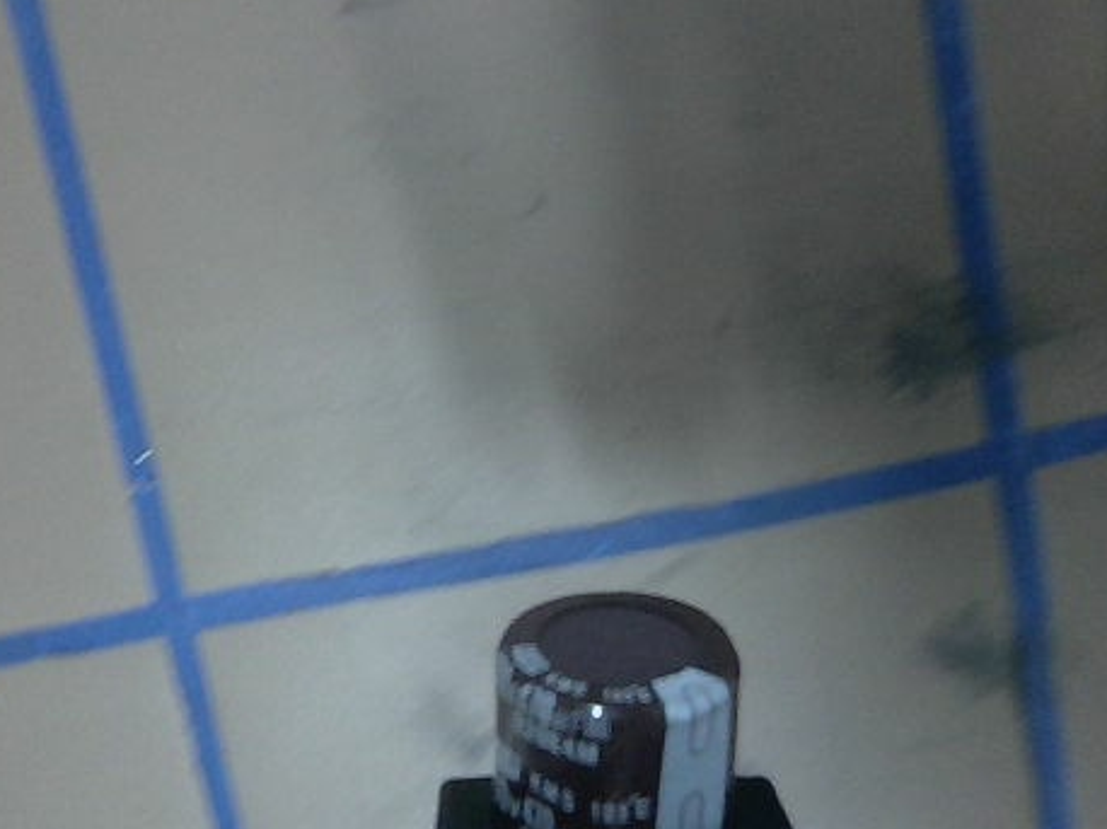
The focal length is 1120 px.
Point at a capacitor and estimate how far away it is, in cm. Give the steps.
Pixel: (615, 682)
Edges: (495, 804), (723, 812)
Apparent size = sqrt((723 - 495)^2 + (812 - 804)^2) = 228 px
Actual size: about 2.8 cm
Distance = focal length * actual size / apparent size = 1120 * 2.8 / 228 = 13.8 cm
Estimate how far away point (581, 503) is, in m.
0.32
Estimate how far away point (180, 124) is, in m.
0.31
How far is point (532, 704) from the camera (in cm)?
13.4
